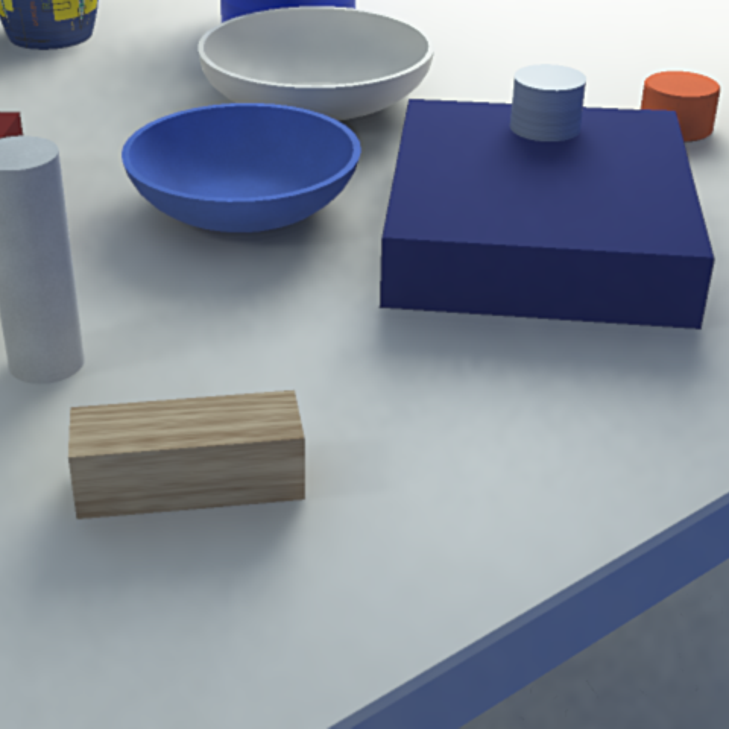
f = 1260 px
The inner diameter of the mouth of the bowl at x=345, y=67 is 110 mm.
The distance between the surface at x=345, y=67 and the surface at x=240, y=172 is 131 mm.
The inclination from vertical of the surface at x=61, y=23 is 13°.
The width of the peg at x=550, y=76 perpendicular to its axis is 30 mm.
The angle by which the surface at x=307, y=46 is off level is 40°.
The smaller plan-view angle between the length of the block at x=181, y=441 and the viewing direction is 80°.
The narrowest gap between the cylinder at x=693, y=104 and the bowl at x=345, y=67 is 100 mm.
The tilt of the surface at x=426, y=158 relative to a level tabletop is 0°.
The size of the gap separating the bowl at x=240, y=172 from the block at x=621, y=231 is 16 mm.
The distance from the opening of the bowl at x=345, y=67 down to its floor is 29 mm.
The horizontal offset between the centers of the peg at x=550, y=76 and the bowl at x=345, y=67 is 138 mm.
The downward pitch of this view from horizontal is 34°.
